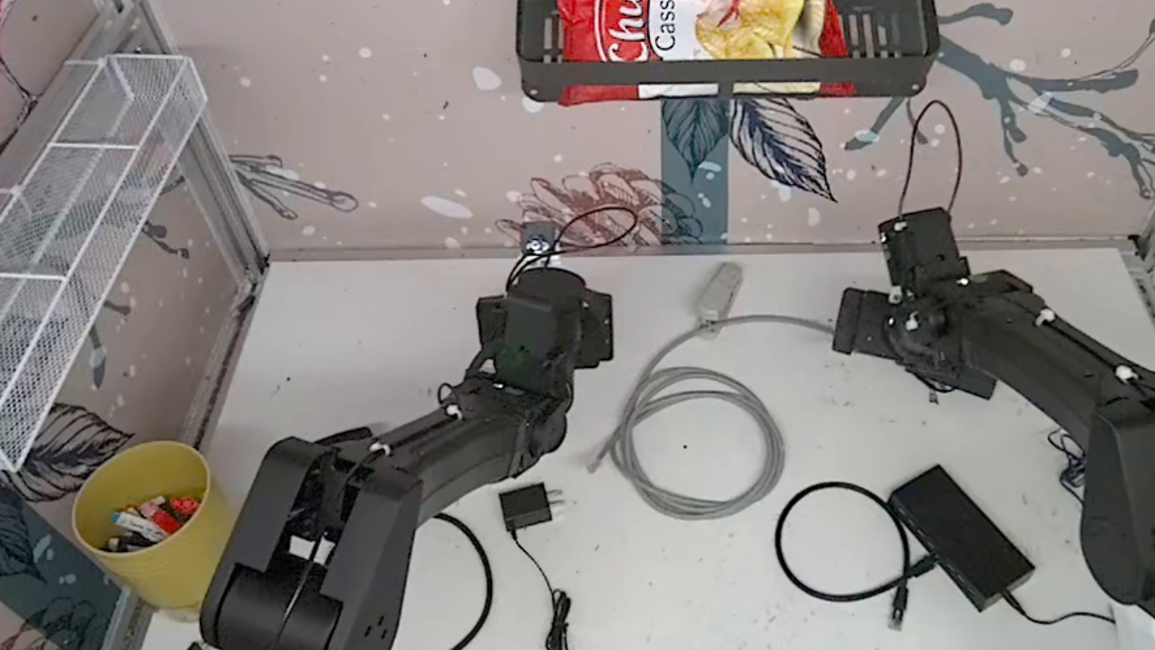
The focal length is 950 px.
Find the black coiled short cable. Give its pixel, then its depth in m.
(898, 591), 0.930 m
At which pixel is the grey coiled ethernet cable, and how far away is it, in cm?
(647, 386), 108.3 cm
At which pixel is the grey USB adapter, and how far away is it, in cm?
(719, 295), 114.9 cm
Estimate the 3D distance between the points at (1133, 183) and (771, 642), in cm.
76.0
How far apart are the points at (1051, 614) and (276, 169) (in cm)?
101.3
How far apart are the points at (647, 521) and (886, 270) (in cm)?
35.6
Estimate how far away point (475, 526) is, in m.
0.979
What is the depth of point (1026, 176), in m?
1.208
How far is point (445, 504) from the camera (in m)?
0.634
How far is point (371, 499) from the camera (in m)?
0.526
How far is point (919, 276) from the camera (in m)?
0.826
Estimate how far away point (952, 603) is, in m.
0.927
